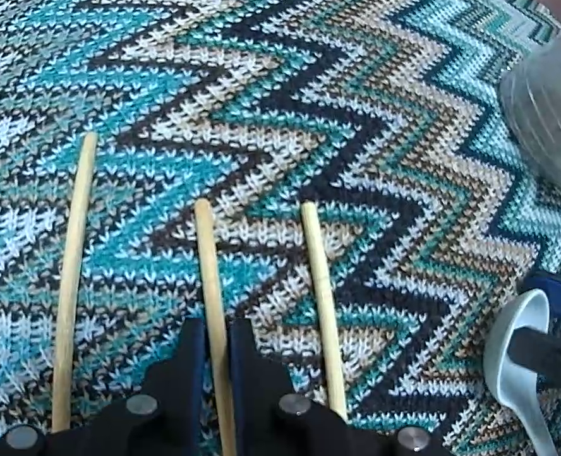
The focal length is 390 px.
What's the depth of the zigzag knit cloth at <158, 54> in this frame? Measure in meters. 0.140
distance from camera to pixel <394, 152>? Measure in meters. 0.162
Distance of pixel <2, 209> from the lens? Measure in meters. 0.107
